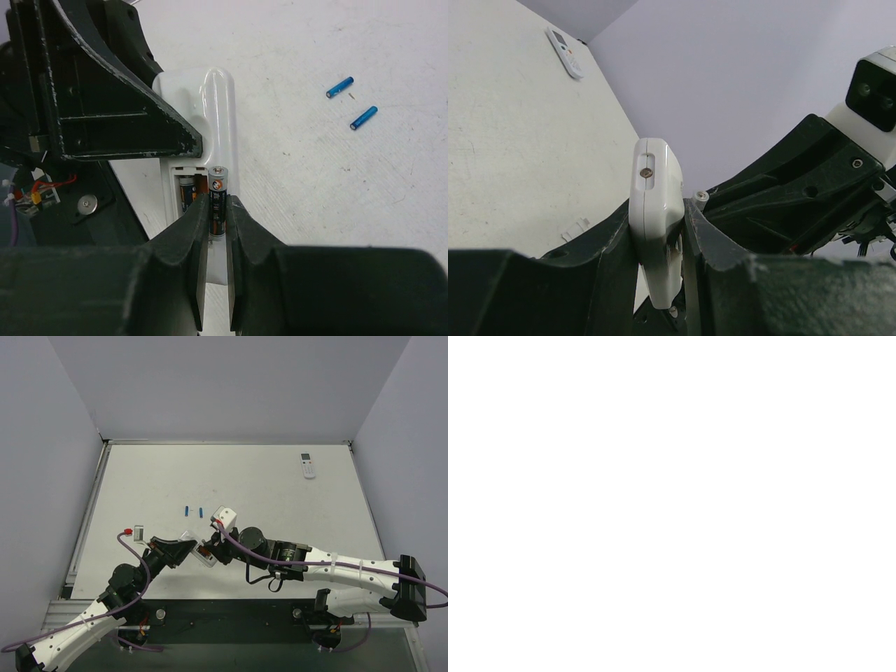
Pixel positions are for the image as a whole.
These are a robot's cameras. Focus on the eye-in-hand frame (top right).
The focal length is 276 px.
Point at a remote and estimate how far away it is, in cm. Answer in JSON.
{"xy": [565, 54], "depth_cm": 66.6}
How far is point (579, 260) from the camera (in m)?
0.07
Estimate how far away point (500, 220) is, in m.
0.30
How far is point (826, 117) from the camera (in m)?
0.21
